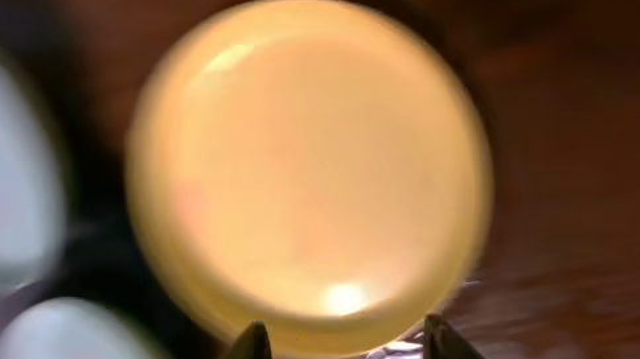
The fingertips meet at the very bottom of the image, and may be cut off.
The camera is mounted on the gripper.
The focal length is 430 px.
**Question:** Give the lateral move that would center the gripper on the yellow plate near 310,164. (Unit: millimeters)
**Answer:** Left by 14mm

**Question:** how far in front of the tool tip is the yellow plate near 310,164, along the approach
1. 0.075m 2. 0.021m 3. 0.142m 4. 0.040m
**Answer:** 3. 0.142m

